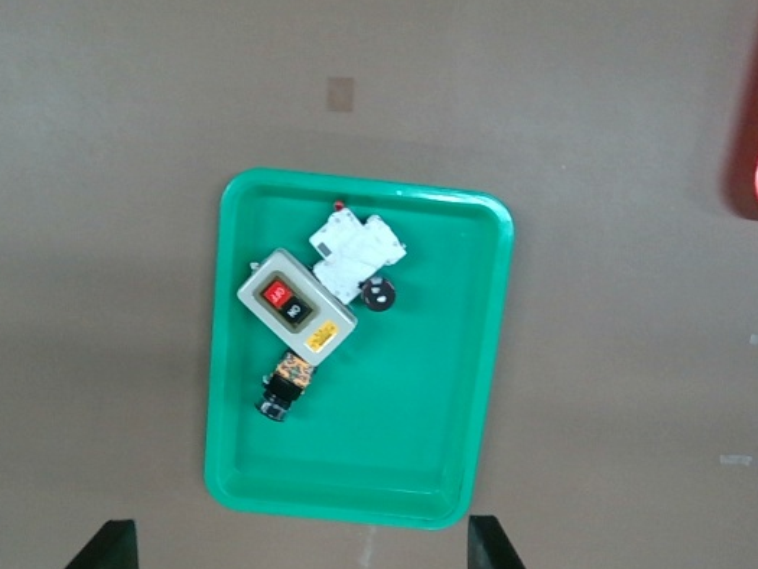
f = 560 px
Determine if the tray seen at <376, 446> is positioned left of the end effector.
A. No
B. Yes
A

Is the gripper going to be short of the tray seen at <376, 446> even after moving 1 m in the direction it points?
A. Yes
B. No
B

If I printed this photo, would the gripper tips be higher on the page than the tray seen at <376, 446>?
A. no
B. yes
A

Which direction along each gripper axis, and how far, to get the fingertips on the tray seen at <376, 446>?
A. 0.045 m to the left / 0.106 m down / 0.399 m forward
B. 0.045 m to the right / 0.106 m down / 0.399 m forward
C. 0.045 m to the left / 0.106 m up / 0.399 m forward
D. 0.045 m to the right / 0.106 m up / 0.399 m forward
B

